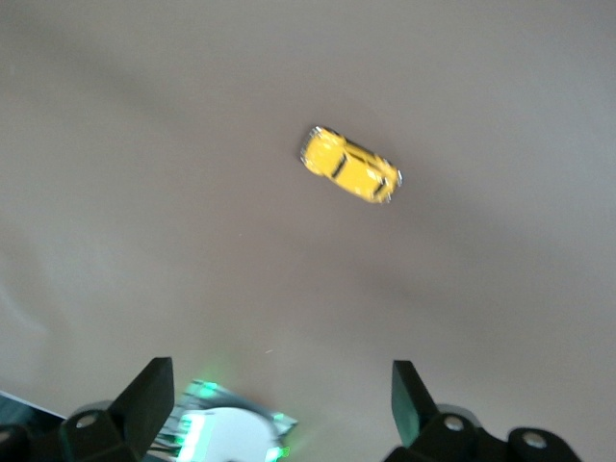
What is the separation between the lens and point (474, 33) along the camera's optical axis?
0.342 m

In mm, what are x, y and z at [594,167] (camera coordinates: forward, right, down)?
(391, 301, -68)

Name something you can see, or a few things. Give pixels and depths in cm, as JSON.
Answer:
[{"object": "car", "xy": [349, 164], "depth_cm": 38.4}]

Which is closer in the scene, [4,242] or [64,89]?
[64,89]

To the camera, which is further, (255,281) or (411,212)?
(255,281)

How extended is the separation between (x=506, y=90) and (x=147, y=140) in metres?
0.381

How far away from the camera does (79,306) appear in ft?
1.795

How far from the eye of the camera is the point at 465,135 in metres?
0.387

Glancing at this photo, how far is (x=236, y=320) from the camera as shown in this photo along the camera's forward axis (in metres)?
0.533

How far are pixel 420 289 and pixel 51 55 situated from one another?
1.619ft

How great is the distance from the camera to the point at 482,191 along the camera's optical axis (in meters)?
0.413

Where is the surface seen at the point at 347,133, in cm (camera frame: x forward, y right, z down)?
(39.7, 4.0, -10.6)

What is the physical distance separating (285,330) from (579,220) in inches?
15.45

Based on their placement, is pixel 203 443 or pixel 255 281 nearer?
pixel 255 281

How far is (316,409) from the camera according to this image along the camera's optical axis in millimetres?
611

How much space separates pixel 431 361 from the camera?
53.7 centimetres

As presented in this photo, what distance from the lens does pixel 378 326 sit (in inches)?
20.31

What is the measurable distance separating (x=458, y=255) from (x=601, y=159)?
0.575 feet
